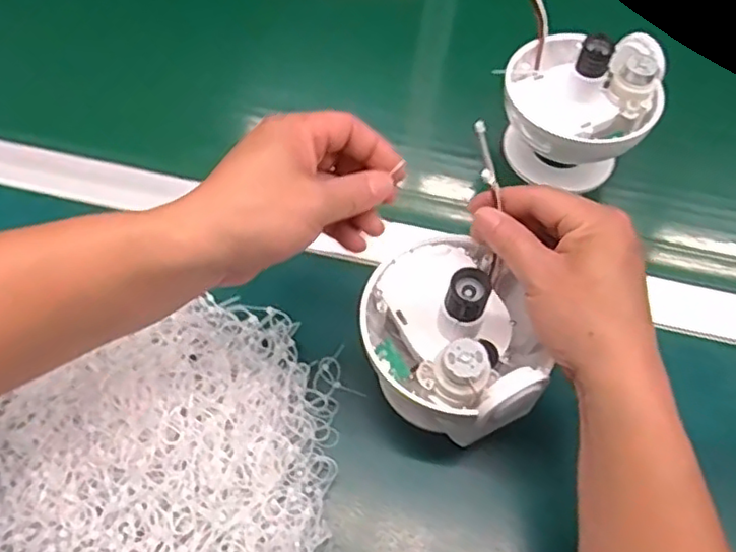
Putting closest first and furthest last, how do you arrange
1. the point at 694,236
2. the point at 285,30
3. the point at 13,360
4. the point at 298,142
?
the point at 13,360 < the point at 298,142 < the point at 694,236 < the point at 285,30

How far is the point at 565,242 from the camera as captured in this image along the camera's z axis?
0.356 metres

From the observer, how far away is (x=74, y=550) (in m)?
0.363

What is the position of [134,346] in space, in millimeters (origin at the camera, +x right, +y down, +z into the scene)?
(-154, 47, 427)

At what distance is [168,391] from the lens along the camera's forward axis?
1.313ft

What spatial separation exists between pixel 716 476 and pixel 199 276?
36.1 cm

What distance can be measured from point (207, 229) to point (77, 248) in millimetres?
62

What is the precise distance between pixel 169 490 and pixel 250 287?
0.154 meters

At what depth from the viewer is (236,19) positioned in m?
0.872

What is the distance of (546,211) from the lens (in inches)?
14.32

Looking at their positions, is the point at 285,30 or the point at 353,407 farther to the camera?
the point at 285,30

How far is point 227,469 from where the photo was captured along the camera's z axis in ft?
1.260

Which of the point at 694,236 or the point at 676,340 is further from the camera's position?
the point at 694,236

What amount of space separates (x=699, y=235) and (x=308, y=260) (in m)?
0.320

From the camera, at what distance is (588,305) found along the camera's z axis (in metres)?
0.328

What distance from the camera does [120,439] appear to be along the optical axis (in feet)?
1.256

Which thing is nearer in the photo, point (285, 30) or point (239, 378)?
point (239, 378)

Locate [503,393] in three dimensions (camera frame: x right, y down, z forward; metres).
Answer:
(0.072, 0.063, 0.346)

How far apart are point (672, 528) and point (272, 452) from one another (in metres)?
0.221

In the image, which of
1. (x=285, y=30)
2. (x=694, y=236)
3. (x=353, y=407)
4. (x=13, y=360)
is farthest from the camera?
(x=285, y=30)

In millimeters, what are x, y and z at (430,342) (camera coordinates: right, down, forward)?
(38, 40, 391)

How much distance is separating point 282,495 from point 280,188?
0.608 feet

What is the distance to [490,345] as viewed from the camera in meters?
0.385
